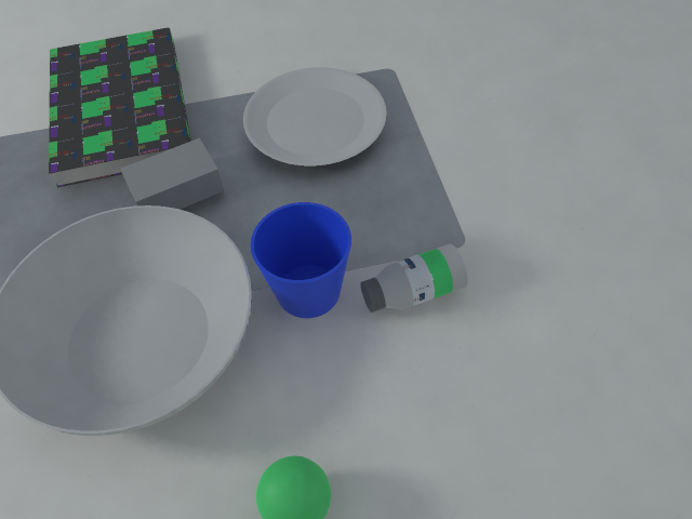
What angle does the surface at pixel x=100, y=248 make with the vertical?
42 degrees
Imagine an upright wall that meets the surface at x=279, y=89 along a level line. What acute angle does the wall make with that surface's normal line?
24 degrees
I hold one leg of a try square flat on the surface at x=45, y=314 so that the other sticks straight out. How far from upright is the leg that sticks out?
41 degrees
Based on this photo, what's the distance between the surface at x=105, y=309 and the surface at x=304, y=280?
0.213 m
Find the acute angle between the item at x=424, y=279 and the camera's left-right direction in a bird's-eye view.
21 degrees
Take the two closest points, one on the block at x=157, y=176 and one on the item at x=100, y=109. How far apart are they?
0.009 m
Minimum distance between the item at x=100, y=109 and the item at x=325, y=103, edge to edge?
0.063 m
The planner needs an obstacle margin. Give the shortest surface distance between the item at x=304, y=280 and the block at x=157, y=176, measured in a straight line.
0.125 m
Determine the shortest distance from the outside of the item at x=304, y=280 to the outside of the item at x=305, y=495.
0.135 m
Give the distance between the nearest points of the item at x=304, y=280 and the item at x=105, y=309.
0.010 m
